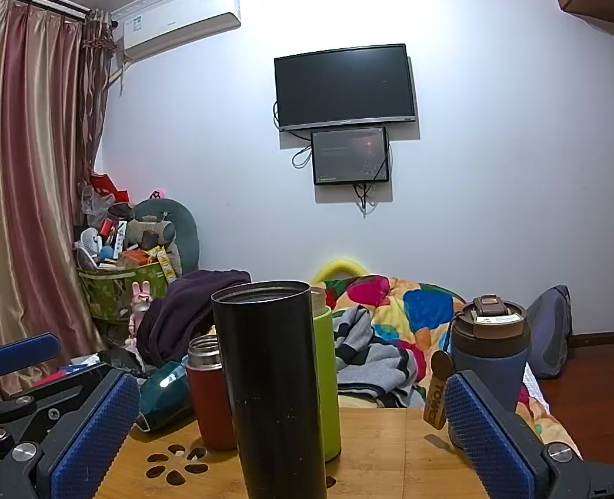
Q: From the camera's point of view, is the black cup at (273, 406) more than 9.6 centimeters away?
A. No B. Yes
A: B.
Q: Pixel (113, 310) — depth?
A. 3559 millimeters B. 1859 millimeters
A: B.
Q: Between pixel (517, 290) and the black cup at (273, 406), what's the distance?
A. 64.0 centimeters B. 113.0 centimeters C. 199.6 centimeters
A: C.
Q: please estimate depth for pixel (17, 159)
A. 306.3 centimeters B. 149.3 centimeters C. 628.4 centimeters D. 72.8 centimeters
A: B.
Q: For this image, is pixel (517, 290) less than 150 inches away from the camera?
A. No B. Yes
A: B.
